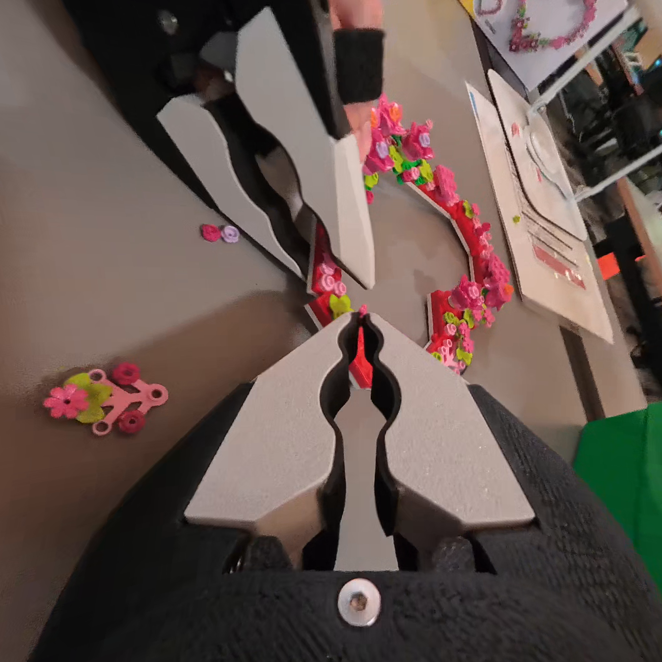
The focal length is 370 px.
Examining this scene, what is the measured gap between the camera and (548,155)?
48.5cm

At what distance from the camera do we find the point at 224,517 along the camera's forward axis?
65 millimetres

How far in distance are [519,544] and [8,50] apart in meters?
0.225

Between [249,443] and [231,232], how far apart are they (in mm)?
118

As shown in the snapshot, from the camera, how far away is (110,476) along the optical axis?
11.9cm

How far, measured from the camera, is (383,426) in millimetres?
184

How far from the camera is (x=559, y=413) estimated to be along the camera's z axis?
28.9 cm

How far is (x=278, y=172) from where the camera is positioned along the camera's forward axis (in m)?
0.182

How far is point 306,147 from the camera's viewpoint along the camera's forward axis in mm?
136

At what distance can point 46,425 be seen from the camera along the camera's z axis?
0.116 m

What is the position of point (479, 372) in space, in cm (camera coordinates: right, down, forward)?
(10.5, 2.9, 24.6)

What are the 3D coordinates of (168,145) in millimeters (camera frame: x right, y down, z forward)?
(-66, -76, 163)

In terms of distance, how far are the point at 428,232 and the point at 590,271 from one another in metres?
0.329

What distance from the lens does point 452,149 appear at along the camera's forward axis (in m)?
0.342

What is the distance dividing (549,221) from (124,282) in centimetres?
46.2

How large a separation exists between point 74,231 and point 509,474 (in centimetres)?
15.8

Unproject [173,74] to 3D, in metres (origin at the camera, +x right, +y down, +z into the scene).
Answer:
(-0.056, -0.092, 0.143)

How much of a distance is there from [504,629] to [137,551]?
0.186 feet
